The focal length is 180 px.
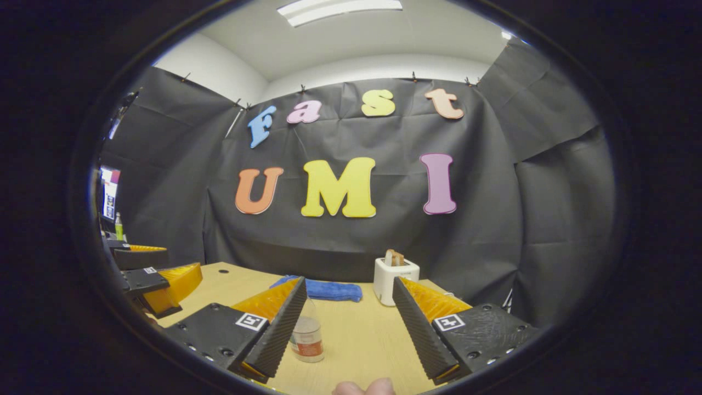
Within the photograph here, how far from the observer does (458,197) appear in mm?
665

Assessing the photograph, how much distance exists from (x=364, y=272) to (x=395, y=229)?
0.861 ft

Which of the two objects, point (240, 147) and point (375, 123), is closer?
point (375, 123)

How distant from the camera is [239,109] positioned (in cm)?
133.3

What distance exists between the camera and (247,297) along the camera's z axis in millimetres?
471

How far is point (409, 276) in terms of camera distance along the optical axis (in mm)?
487

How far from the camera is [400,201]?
731mm

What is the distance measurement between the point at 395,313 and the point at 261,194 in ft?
3.038

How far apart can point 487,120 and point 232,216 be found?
1662mm

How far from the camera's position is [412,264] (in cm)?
56.0

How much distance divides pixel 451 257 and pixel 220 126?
1998 millimetres

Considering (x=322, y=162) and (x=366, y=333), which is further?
(x=322, y=162)

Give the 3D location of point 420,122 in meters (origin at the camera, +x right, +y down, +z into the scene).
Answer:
(0.366, -0.484, 0.802)

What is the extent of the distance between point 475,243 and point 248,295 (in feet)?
3.122

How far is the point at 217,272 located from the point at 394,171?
1066 millimetres

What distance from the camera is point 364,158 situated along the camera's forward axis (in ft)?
2.694

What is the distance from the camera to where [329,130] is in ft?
3.019

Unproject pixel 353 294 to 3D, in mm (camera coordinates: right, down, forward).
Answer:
(5, 395, 579)

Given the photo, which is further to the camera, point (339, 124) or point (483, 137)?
point (339, 124)

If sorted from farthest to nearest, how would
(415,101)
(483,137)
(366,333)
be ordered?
(415,101)
(483,137)
(366,333)

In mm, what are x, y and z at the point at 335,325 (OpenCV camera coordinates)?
(-47, 400, 382)

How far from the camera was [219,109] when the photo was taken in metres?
1.082

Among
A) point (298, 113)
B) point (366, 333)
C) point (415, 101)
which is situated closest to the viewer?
point (366, 333)
